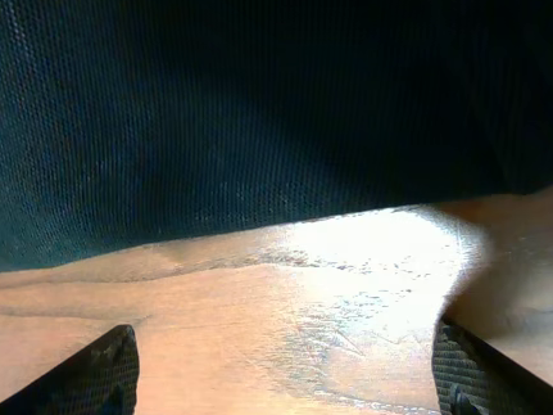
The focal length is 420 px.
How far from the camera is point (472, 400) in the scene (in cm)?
7.7

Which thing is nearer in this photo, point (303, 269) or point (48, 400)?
point (48, 400)

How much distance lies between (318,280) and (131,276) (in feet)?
0.182

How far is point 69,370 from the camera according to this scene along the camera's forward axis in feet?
0.235

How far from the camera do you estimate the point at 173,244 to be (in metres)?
0.106

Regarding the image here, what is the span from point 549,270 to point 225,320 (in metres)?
0.079

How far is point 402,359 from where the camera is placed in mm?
103

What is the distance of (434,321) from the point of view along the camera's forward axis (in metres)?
0.093

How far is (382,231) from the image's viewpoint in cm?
8.4

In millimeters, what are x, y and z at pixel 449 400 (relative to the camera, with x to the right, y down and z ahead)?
(36, 40, 86)

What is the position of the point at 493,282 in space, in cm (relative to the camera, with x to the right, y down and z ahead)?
(4.3, 1.5, 8.2)

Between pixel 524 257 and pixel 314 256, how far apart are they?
4.1 cm

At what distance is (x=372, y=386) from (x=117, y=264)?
7.8 centimetres

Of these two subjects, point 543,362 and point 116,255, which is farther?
point 116,255

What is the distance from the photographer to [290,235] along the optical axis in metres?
0.092

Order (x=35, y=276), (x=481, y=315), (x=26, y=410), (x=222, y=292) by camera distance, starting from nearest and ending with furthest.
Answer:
(x=26, y=410)
(x=481, y=315)
(x=222, y=292)
(x=35, y=276)

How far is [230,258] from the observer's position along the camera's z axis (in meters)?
0.102

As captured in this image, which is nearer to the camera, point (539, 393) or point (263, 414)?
point (539, 393)

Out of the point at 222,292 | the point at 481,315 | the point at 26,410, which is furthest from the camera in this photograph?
the point at 222,292

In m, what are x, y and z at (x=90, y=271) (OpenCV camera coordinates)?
(-0.055, 0.019, 0.123)

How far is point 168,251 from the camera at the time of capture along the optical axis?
108 millimetres
